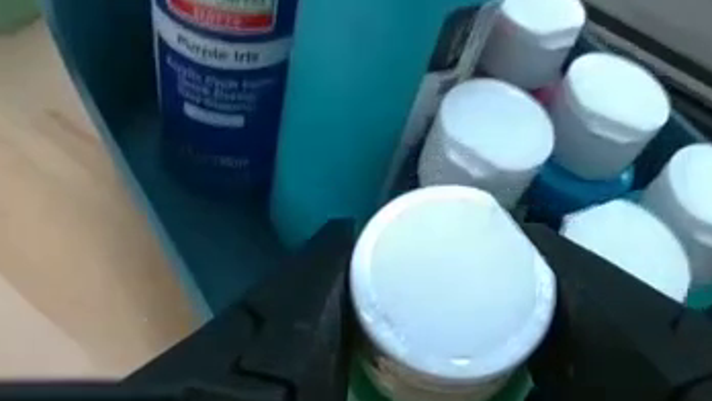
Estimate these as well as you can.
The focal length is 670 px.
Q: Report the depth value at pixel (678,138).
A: 18.9 centimetres
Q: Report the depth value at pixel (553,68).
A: 18.2 centimetres
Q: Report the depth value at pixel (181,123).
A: 21.5 centimetres
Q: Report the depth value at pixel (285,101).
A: 19.1 centimetres
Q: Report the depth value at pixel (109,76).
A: 22.0 centimetres
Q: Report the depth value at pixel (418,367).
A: 8.3 centimetres
